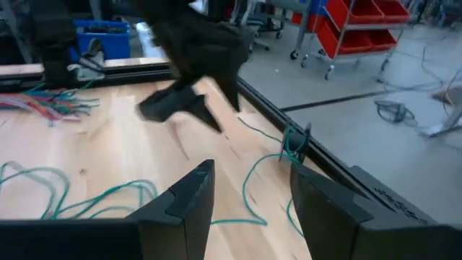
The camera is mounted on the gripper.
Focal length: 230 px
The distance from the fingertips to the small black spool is 27 cm.
